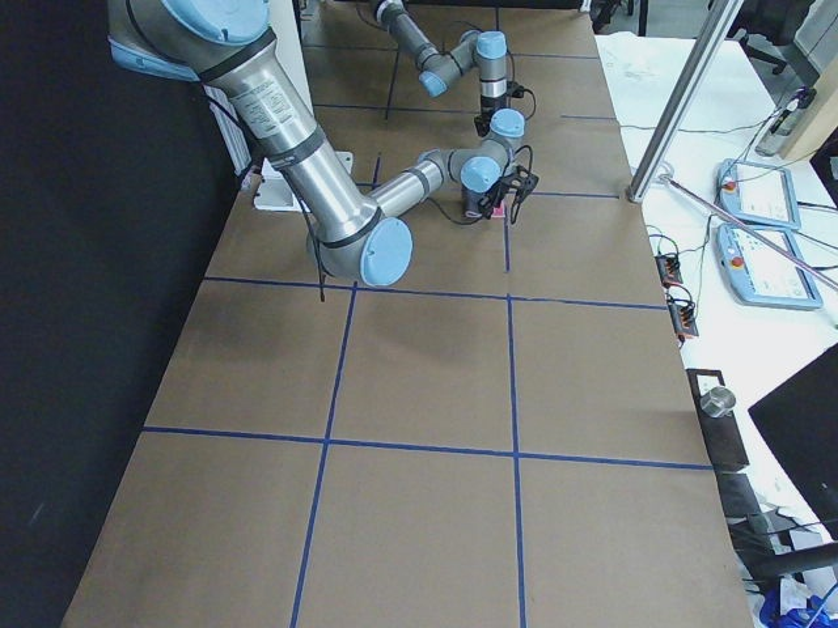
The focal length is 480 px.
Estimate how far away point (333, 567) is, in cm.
88.7
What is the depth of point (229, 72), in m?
0.595
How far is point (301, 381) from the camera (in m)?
1.099
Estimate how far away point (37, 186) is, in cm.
78.9
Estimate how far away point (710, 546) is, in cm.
90.7
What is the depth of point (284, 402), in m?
1.068
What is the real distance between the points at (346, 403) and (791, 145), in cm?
176.9
